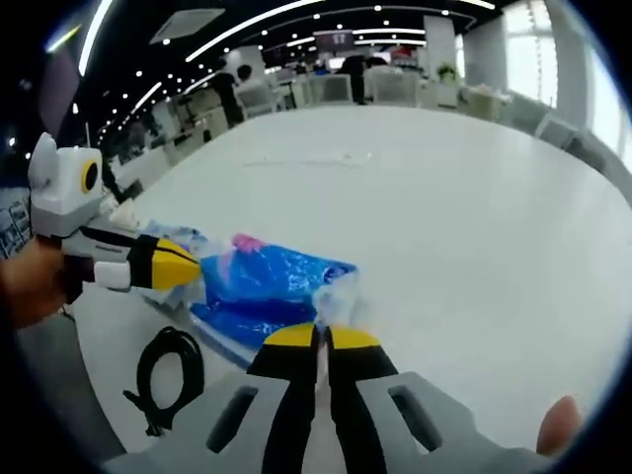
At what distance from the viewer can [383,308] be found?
166mm

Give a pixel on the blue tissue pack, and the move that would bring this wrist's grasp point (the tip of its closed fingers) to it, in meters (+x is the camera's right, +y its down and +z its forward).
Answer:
(267,281), offset (-0.052, -0.018, 0.026)

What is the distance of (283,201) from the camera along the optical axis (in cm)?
30.9

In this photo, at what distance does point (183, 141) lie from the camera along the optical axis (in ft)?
14.95

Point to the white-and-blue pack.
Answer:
[183, 240]

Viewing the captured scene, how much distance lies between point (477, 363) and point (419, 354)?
0.06 metres

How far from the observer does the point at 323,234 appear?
0.24m

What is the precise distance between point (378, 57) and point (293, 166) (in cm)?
215.6

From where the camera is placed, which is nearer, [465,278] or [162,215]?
[465,278]

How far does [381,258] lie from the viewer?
20.5 cm

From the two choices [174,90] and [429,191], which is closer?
[429,191]

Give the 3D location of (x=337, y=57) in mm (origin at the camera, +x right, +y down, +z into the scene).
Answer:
(254, -2615, 2312)

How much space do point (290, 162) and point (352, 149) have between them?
0.13m

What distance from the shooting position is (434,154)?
0.36 metres

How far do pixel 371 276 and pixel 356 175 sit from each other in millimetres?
197

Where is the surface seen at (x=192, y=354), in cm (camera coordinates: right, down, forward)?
(-12.3, 11.6, 14.9)

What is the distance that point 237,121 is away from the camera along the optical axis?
3.08 m

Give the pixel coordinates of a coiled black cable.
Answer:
[164, 375]

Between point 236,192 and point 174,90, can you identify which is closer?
point 236,192

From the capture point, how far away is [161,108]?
362.0 centimetres
